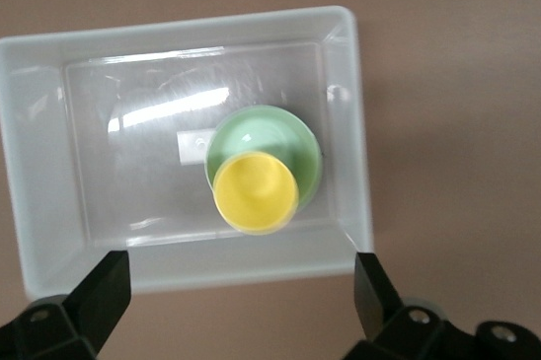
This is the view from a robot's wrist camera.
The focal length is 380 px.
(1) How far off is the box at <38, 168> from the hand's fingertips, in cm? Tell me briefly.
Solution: About 30.0 cm straight-line.
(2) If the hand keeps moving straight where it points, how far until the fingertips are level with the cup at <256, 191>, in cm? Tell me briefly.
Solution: 20.1 cm from the fingertips.
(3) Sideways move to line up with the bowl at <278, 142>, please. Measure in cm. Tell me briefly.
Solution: Approximately 2.3 cm to the right.
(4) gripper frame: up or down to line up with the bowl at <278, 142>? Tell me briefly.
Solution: You'd move up.
